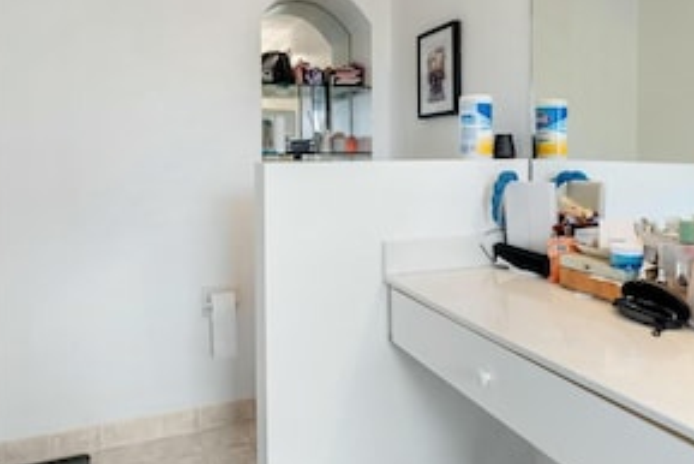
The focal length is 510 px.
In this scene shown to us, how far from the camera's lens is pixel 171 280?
224 centimetres

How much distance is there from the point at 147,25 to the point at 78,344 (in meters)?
1.36

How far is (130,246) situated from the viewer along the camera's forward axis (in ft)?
7.07

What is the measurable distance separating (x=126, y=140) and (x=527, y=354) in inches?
71.4

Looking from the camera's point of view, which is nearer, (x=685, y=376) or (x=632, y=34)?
(x=685, y=376)

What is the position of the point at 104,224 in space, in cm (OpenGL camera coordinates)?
(-103, 6, -210)

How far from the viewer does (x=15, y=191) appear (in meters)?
1.96

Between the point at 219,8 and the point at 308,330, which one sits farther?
the point at 219,8

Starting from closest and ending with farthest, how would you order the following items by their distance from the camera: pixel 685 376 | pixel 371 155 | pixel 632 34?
1. pixel 685 376
2. pixel 632 34
3. pixel 371 155

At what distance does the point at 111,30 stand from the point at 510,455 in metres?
2.15

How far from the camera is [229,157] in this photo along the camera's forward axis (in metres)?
2.25

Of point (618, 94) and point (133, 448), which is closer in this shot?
point (618, 94)

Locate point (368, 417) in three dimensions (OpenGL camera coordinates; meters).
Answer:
(0.05, -0.49, -1.50)

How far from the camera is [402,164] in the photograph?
4.64 ft

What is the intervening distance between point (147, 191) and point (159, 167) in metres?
0.11

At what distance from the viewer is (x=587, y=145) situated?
151 cm

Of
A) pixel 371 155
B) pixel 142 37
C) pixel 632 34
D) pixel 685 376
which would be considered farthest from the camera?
pixel 371 155

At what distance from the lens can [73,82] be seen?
6.46ft

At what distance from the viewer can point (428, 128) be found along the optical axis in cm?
222

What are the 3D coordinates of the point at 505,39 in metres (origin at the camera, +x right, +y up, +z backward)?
(0.55, 0.70, -1.71)

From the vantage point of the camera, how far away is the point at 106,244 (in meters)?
2.12

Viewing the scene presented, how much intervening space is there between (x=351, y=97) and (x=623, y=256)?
1.74 meters

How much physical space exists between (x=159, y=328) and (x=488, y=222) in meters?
1.49
